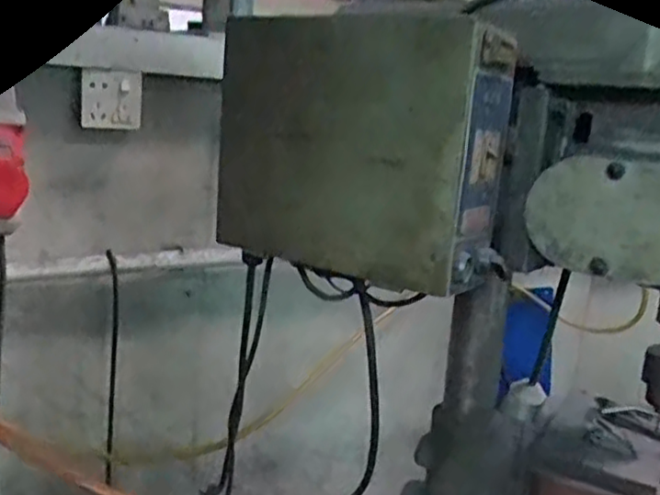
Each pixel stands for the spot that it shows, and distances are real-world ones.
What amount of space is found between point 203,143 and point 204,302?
0.996ft

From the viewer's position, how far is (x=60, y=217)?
1.044 m

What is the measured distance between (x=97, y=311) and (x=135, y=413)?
0.685 feet

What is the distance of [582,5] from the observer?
65.6 cm

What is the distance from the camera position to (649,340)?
138.7 cm

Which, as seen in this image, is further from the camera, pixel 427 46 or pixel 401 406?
pixel 401 406

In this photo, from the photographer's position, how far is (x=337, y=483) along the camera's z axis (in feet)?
4.670

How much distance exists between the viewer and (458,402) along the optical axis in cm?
88.3

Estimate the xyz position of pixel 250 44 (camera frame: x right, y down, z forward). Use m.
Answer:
(-0.084, -0.215, 0.725)

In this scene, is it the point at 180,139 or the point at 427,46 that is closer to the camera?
the point at 427,46

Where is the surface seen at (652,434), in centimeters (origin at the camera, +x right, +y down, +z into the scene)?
(38.7, 22.5, 83.0)

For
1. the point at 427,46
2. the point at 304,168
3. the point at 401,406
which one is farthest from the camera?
the point at 401,406

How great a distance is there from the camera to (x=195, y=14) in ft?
4.904

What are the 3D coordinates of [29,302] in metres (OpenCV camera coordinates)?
(-0.439, 0.081, 1.006)

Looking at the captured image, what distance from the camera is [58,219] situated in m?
1.044

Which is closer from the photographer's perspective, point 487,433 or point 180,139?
point 487,433

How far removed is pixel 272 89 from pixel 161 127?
1.278 feet

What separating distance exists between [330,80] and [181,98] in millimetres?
434

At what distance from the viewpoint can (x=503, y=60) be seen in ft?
2.136

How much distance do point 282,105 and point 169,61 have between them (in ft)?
1.229

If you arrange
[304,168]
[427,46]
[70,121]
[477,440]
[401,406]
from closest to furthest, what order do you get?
[427,46]
[304,168]
[477,440]
[70,121]
[401,406]

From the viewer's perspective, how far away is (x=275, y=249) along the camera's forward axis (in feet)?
2.565

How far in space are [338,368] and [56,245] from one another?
0.575 metres
